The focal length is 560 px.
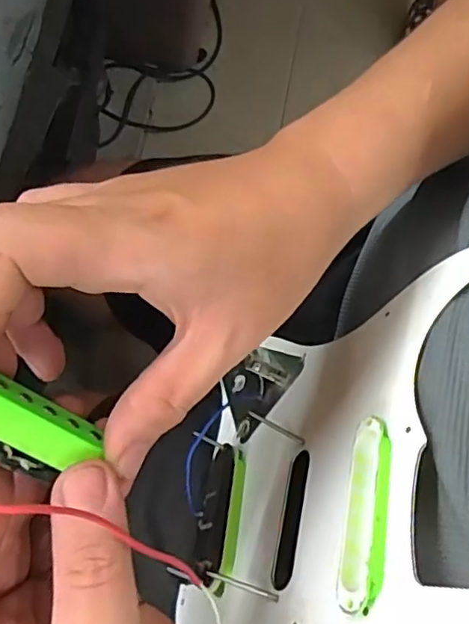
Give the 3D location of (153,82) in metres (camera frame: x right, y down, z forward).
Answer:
(-0.160, -0.456, 1.055)

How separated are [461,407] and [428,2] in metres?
1.16

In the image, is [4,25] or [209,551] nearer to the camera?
[4,25]

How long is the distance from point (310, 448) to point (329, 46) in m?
1.13

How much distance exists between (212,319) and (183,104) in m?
0.97

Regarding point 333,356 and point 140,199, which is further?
point 333,356

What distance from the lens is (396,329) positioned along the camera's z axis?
308mm

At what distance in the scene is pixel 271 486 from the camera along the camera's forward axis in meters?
0.34

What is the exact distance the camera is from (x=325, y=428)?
0.32m

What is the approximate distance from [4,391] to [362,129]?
18.4cm

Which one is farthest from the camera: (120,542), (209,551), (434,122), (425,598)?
(209,551)

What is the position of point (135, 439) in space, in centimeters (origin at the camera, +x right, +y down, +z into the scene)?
(-3.6, 4.5, 21.1)

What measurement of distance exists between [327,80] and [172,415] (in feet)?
3.81

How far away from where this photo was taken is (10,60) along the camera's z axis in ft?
0.92

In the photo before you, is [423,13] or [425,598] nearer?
[425,598]

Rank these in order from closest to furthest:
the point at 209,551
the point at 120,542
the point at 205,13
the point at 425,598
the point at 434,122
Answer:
the point at 120,542
the point at 425,598
the point at 434,122
the point at 209,551
the point at 205,13

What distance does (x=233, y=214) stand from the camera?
0.20m

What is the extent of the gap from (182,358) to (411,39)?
0.22 m

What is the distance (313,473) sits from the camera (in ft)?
1.04

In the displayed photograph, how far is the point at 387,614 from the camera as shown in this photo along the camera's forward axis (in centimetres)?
23.7

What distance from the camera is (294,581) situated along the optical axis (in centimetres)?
29.2

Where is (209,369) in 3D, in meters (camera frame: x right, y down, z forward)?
(-0.009, 0.020, 0.216)

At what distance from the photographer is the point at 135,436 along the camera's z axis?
0.21 m
